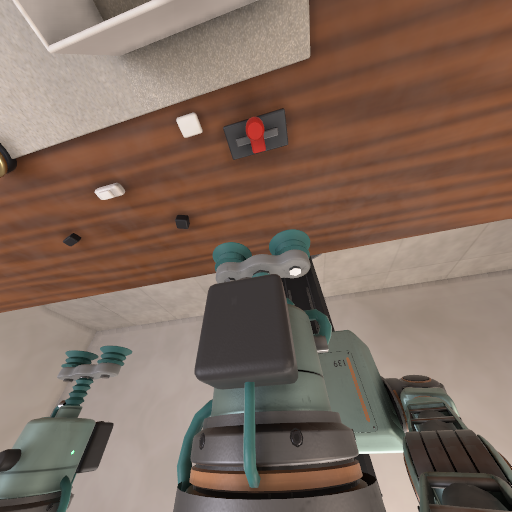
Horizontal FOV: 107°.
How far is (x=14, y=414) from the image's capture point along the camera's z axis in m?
1.72

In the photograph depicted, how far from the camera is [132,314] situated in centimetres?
224.9

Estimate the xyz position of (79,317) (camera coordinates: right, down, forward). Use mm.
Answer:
(-2120, 739, 2262)

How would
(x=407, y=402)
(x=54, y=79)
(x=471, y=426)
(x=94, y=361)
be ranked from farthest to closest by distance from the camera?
1. (x=94, y=361)
2. (x=471, y=426)
3. (x=407, y=402)
4. (x=54, y=79)

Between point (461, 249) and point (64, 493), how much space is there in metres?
2.42

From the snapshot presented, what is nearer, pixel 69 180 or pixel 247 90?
pixel 247 90

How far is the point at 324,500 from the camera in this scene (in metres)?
0.05

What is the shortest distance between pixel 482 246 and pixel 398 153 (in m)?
2.08

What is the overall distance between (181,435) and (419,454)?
6.665 ft

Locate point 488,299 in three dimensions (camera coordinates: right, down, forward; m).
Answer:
(2.107, 0.394, 1.707)

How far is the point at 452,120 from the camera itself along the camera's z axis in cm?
30.9

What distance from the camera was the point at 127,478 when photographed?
147.7 centimetres

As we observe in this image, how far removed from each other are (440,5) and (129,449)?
2705mm

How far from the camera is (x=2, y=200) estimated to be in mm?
384

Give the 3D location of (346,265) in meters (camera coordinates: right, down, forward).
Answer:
(0.825, 0.087, 1.717)

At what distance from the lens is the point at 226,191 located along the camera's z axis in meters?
0.39

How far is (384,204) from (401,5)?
29.0 cm

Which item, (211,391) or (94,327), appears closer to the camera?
(211,391)

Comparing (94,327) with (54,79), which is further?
(94,327)

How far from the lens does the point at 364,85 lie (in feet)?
0.90

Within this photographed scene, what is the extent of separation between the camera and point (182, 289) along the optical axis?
191.0 cm

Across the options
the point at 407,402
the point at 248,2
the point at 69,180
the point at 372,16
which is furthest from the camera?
the point at 407,402

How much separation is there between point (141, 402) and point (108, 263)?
202.6cm
